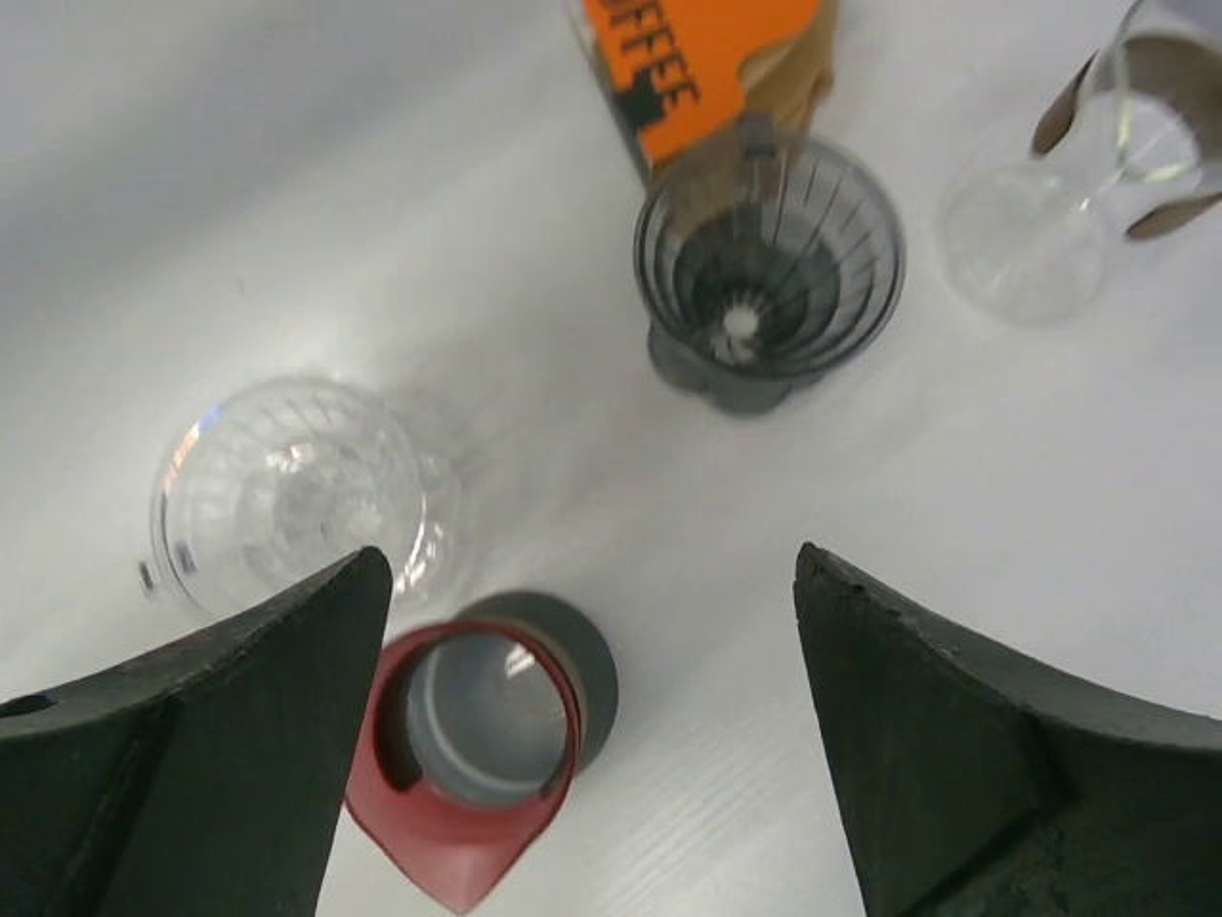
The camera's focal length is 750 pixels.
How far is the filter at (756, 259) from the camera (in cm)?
30.5
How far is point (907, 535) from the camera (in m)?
0.351
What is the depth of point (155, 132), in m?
0.401
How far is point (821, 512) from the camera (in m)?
0.354
